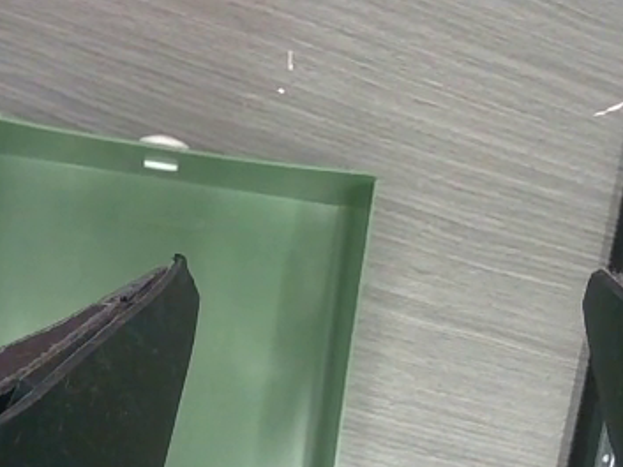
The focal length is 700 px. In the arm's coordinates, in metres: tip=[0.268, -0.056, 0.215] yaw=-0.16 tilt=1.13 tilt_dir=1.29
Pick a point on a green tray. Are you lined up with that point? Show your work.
Green tray: at (13, 222)
Where the gripper would land if lowered straight down: (296, 337)
Offset right in the picture: about -0.131 m
Offset up in the picture: about 0.051 m
Picture right, in the arm's axes = (cos(yaw), sin(yaw)) = (cos(-0.16), sin(-0.16)) = (0.987, -0.159)
Picture up, in the arm's axes = (-sin(yaw), cos(yaw)) = (0.159, 0.987)
Move = offset right * picture right + offset up * picture up = -0.131 * (0.987, -0.159) + 0.051 * (0.159, 0.987) = (-0.121, 0.071) m
Goal = tip + move = (0.268, -0.056) + (-0.121, 0.071) = (0.147, 0.015) m
Length of the move = sqrt((-0.121)^2 + 0.071^2) = 0.140 m
Lined up (within 0.02 m)? 0.140 >= 0.02, so no
